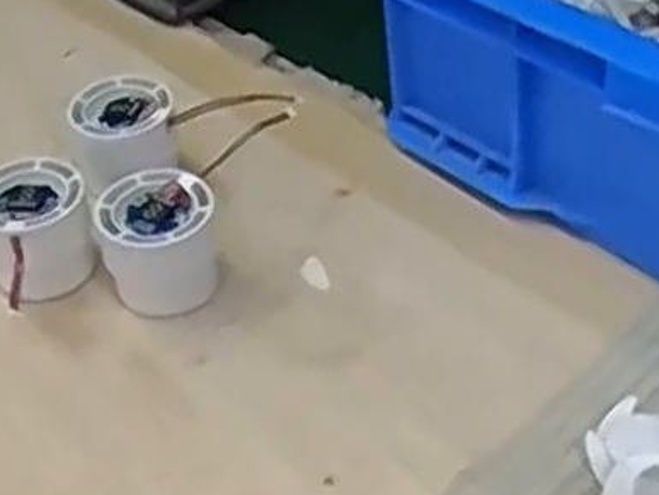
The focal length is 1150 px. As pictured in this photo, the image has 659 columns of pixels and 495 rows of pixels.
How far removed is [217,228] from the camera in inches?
21.85

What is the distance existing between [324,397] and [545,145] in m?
0.15

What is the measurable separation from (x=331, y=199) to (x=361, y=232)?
0.03 meters

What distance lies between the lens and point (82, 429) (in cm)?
47.8

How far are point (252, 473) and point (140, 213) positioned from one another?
0.432ft

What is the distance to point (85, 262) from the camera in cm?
53.8

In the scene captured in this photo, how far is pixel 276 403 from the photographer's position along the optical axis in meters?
0.49

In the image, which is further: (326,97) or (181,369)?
(326,97)

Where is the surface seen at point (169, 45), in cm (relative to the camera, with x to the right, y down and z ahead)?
(-9.7, -12.3, 69.1)

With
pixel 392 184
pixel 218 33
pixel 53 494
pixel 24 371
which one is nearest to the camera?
pixel 53 494

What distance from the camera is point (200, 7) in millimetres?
728

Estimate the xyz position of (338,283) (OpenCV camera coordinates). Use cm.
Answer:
(0.4, 1.7, 54.5)

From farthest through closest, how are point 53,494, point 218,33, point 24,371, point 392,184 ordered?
point 218,33 > point 392,184 > point 24,371 > point 53,494

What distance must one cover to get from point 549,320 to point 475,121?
10.4 cm

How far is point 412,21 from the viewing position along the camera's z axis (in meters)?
0.57

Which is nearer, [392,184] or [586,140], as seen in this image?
[586,140]

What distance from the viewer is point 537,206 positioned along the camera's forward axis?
55.7 centimetres

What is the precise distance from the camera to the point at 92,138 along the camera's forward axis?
1.877 feet

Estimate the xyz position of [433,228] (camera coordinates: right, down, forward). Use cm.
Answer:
(5.1, -0.9, 56.7)

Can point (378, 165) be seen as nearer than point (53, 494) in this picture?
No

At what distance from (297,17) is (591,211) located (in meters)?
0.29

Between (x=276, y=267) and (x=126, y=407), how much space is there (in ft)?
0.35

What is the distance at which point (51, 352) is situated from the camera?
0.51m
